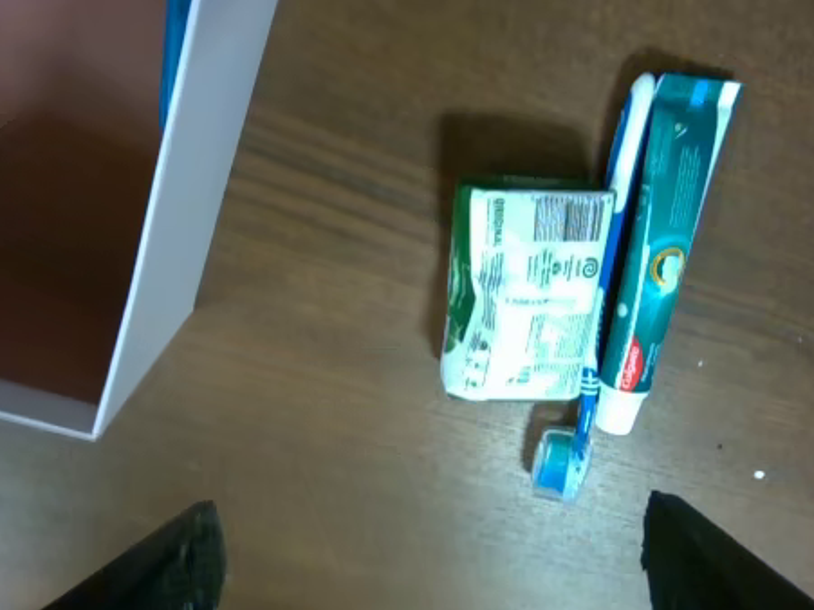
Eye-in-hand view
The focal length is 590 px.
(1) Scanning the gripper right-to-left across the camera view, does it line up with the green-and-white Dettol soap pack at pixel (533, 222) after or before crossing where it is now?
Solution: before
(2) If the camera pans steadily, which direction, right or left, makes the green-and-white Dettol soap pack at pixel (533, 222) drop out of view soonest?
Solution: left
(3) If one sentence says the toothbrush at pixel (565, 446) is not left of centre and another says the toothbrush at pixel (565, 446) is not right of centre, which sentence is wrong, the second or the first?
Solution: the second
